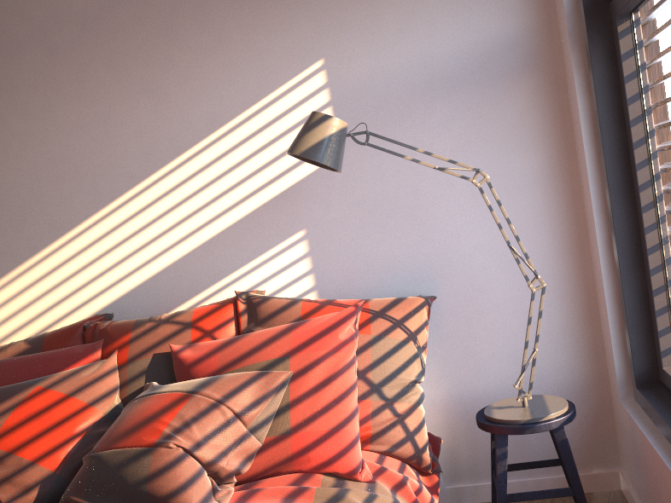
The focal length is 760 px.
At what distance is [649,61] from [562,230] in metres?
0.74

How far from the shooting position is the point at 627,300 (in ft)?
8.76

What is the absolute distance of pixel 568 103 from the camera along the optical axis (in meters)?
2.89

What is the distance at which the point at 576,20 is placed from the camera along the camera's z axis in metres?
2.68

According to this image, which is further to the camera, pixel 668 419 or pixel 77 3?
pixel 77 3

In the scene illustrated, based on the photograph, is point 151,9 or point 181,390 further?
point 151,9

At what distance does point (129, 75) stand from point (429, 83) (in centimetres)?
123

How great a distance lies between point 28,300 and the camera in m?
3.32

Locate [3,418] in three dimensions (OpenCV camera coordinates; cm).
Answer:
(-114, 57, 252)

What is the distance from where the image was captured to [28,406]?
2.55 meters

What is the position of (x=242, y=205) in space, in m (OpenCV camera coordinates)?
(-0.39, -0.19, 3.12)

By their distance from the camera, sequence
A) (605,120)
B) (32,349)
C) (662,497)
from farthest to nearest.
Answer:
(32,349) → (605,120) → (662,497)

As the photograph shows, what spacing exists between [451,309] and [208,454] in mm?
1250

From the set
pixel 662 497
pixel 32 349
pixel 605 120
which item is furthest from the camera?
pixel 32 349

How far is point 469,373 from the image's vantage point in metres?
3.03

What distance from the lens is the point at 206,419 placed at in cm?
223

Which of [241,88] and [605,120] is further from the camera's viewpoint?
[241,88]

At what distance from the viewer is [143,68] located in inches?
124

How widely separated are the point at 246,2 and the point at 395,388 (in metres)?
1.62

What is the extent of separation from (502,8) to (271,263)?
131 centimetres

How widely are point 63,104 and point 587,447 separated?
101 inches

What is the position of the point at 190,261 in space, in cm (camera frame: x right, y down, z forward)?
(-61, 4, 318)

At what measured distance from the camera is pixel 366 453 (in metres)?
2.51
